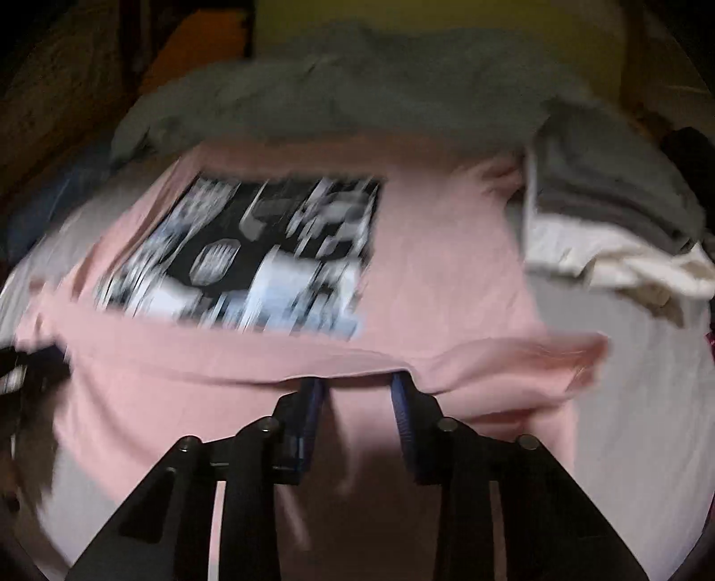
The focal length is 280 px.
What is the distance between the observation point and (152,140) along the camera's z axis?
17.49 inches

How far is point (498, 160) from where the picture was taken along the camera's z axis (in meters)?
0.256

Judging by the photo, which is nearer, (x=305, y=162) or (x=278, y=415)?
(x=278, y=415)

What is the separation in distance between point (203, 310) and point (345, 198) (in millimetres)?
158

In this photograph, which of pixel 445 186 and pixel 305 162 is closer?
pixel 445 186

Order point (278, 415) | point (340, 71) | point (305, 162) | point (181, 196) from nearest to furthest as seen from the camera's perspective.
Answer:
1. point (278, 415)
2. point (181, 196)
3. point (305, 162)
4. point (340, 71)

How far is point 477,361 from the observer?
4.63 inches

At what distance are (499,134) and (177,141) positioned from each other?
2.132 feet

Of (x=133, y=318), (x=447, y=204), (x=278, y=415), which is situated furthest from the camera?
(x=447, y=204)

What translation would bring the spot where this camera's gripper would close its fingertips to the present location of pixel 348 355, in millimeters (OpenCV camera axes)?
(-5, -10, 3)

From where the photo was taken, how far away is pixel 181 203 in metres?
0.262

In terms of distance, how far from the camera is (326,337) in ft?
0.467

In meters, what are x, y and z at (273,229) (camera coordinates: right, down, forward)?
(-0.068, -0.059, 0.212)

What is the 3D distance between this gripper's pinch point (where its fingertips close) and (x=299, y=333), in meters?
0.040

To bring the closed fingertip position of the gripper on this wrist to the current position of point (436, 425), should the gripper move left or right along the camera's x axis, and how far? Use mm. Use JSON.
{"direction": "right", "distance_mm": 25}

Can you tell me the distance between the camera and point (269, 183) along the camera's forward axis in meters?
0.281

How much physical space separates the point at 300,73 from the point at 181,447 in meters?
0.638

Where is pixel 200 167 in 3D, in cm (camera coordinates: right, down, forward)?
(-20.3, -17.5, 28.6)

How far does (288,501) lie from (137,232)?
0.284m

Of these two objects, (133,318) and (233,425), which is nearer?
(233,425)

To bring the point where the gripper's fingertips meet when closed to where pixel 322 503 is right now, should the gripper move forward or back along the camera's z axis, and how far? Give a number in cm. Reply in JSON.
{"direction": "back", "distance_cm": 4.1}

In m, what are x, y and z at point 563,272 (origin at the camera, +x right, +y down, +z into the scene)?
(0.162, -0.023, 0.171)

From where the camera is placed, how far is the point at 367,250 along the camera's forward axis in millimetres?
188

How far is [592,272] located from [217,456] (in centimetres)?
25.0

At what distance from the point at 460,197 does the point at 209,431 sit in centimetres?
26.2

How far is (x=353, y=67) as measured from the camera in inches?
15.58

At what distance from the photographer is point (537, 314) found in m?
0.139
